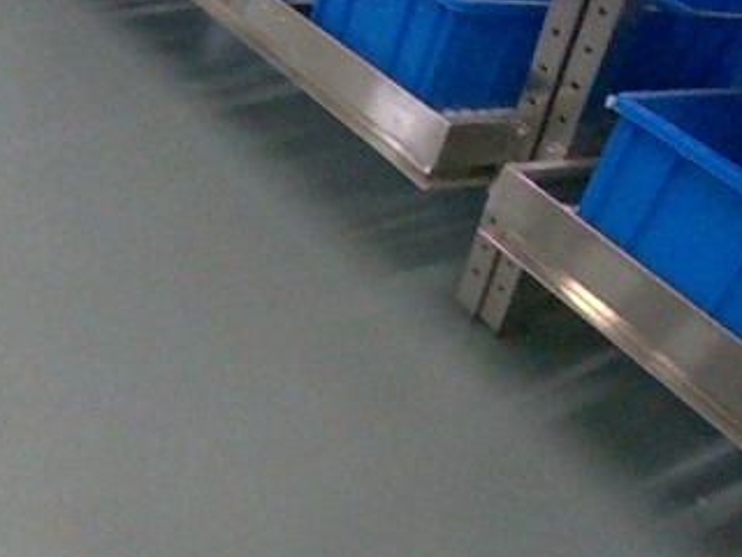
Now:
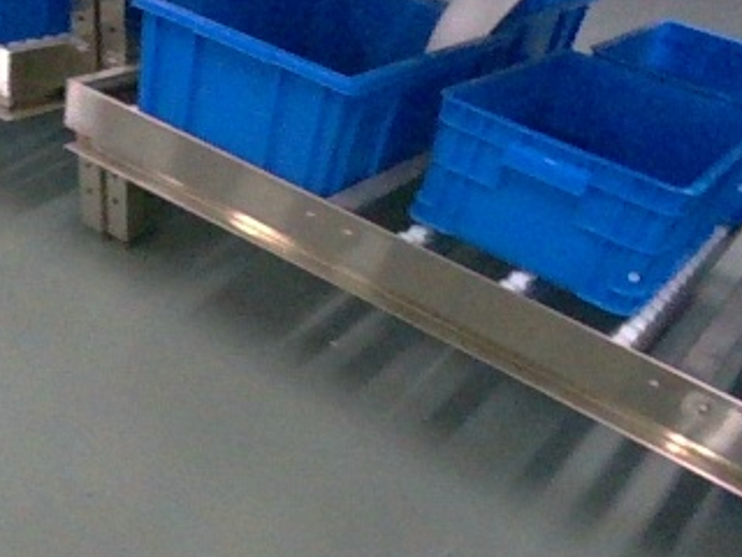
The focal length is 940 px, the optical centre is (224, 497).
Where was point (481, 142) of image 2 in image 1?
out of view
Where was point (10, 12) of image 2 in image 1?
[458, 81]
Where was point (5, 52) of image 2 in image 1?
[445, 121]
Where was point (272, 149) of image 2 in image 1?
[729, 296]
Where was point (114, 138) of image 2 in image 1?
[539, 237]
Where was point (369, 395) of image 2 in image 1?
out of view
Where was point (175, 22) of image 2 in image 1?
[657, 137]
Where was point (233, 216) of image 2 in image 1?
[647, 352]
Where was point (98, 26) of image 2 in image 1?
[548, 113]
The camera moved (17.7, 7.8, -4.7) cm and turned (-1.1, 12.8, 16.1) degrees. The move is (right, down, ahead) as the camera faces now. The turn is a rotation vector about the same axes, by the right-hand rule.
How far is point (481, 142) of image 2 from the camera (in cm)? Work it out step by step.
In image 1: out of view, so can't triangulate
Depth by eye ≈ 109.6 cm
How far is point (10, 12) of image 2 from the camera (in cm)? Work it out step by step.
In image 1: (458, 81)
Lens distortion: small
Corrected for the turn = (458, 81) rotated by (1.1, -12.8, -16.1) degrees = (122, 47)
Parallax in x = 122 - 10 = 112 px
Pixels from centre = 122 - 224 = -102 px
Depth = (focal length · move right - pixels from centre · move ahead) / parallax = (940 · 17.7 - (-102) · (-4.7)) / 112 = (16638 - 479.4) / 112 = 16158.6 / 112 = 144.3 cm
